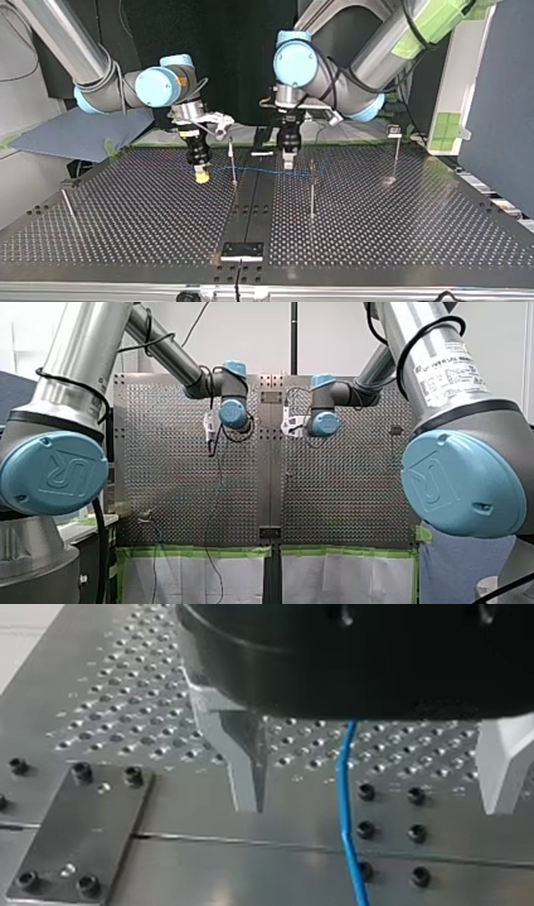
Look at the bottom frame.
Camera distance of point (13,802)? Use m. 0.384 meters
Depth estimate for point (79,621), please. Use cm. 53.1 centimeters
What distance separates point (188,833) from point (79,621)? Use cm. 25.1 centimeters
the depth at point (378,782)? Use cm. 38.8 centimeters
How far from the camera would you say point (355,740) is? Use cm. 41.8 centimeters
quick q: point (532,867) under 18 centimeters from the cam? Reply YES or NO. NO
